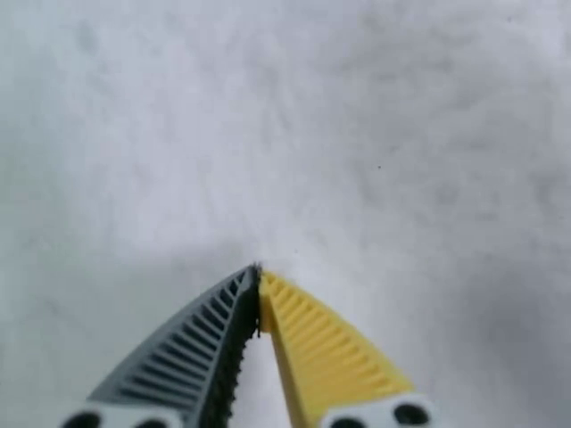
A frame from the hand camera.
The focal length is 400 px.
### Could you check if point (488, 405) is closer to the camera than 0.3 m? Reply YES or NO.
YES

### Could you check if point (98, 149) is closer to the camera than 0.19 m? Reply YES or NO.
YES

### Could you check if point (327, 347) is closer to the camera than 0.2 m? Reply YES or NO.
YES

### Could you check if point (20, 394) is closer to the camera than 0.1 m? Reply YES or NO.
NO

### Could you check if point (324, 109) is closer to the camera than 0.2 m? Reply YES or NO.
YES

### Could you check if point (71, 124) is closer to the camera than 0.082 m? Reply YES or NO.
NO

